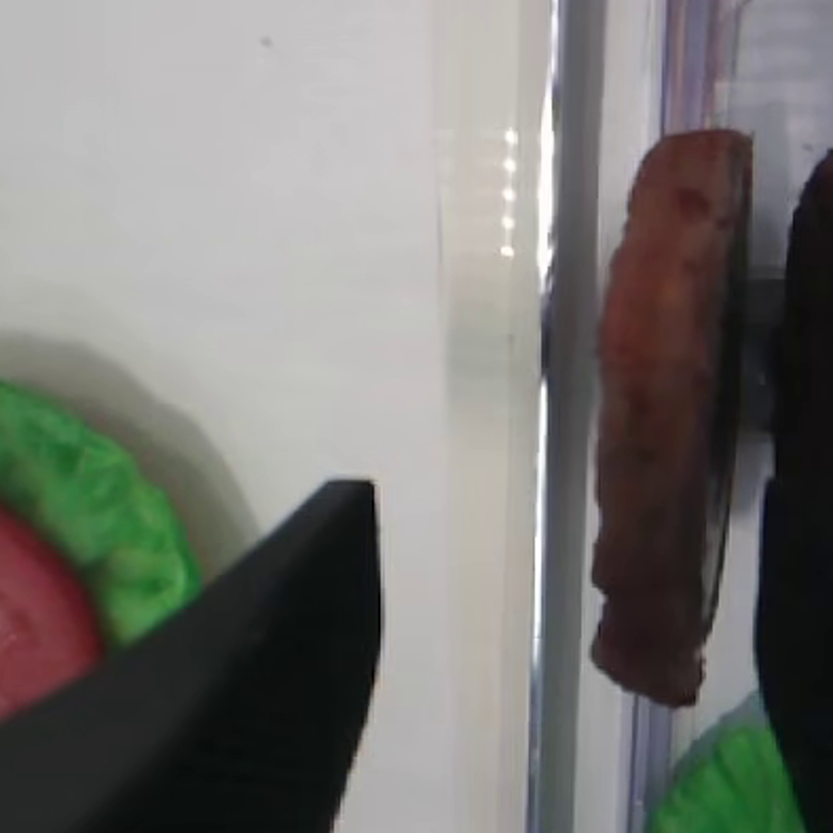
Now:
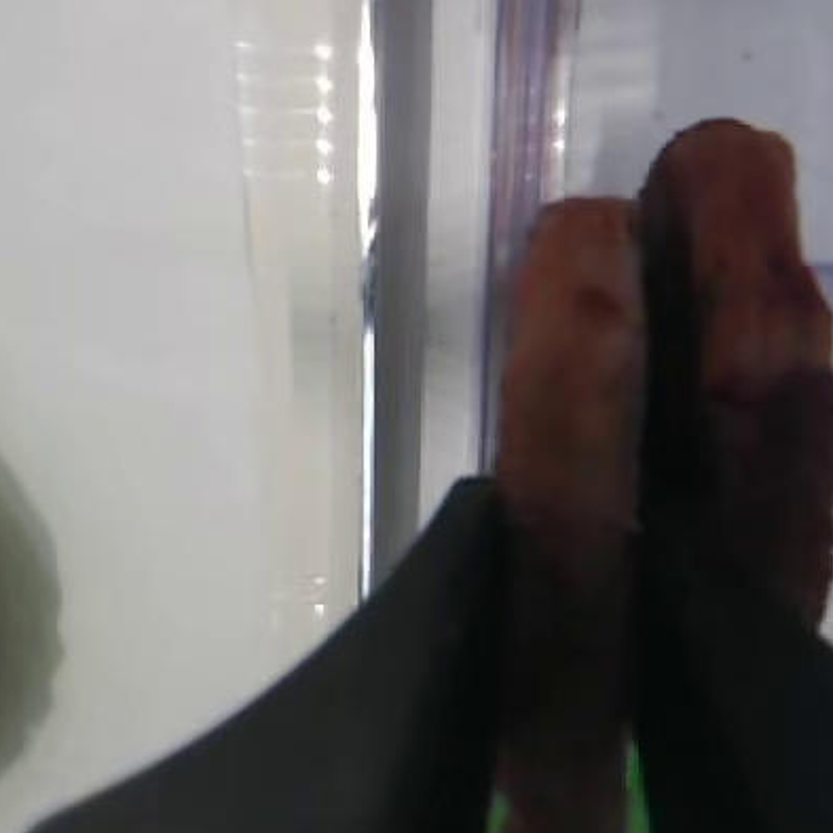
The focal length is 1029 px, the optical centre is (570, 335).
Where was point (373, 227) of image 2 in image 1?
[548, 260]
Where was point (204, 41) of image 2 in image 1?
[406, 97]
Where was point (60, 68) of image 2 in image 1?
[288, 125]
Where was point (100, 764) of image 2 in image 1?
hidden
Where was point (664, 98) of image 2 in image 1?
[822, 129]
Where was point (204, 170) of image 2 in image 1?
[403, 209]
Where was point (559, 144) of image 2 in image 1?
hidden
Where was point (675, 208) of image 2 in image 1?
[828, 214]
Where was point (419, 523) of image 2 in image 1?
[588, 536]
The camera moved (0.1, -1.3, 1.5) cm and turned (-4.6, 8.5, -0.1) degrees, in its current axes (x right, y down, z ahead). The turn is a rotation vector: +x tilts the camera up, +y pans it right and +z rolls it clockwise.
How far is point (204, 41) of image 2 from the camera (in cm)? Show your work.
In image 1: (406, 97)
Lens distortion: small
With the camera's turn undone = (406, 97) rotated by (4.6, -8.5, 0.1) degrees = (239, -3)
Parallax in y = -3 - 41 = -44 px
Pixels from centre = -3 - 335 = -338 px
Depth = (focal length * move down - pixels from centre * move ahead) / parallax = (1029 * (-1.3) - (-338) * 1.5) / (-44) = (-1337.7 - (-507)) / (-44) = -830.7 / (-44) = 18.9 cm
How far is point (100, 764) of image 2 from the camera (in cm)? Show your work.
In image 1: hidden, so can't triangulate
Depth: about 22.3 cm
